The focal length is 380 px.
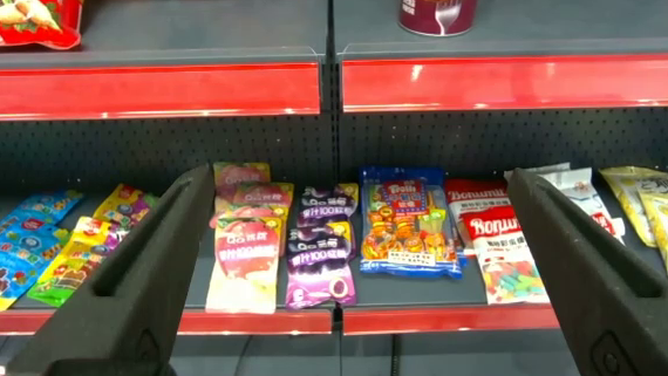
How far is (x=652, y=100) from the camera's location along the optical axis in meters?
0.305

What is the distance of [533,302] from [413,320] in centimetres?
18.8

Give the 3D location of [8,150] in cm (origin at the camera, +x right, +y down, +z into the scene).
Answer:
(-62.1, -7.1, 73.8)

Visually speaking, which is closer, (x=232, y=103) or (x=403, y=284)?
(x=232, y=103)

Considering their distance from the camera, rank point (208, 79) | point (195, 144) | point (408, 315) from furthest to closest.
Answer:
1. point (195, 144)
2. point (408, 315)
3. point (208, 79)

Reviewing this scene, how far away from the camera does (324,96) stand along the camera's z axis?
31.9cm

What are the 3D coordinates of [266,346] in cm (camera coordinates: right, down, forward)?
(-16.5, 39.6, 94.7)

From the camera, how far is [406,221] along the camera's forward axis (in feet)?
2.174

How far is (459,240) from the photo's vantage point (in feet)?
2.159

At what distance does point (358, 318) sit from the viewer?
0.587m

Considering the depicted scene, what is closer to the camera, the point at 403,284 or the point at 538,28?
the point at 538,28

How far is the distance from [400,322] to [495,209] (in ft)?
0.872

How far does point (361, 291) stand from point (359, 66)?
402 millimetres

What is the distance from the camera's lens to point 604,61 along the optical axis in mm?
293

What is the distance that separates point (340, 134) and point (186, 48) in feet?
1.394

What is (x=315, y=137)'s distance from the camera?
72.4 cm

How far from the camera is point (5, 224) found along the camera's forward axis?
0.732 m

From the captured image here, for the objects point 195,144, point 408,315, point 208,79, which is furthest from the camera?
point 195,144

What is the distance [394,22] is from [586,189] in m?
0.551

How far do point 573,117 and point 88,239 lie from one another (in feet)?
3.005

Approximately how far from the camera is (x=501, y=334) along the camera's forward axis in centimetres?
97.0

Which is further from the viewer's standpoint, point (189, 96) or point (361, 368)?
point (361, 368)

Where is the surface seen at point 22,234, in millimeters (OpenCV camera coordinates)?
(-583, 88, 719)
